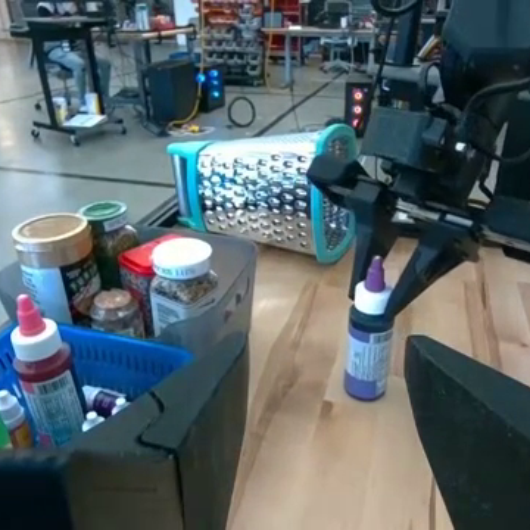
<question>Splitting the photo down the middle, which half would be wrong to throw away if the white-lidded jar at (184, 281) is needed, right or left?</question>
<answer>Left.</answer>
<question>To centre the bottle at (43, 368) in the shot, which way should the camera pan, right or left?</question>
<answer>Left.</answer>
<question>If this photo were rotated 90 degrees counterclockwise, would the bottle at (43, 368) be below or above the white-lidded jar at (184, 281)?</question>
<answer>Below.</answer>
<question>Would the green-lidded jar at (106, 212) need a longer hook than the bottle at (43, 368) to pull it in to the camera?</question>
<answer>Yes.</answer>
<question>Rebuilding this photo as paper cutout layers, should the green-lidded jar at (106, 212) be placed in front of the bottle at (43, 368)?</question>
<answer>No.</answer>
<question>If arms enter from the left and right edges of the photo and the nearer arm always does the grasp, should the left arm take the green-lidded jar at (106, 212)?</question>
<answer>Yes.</answer>
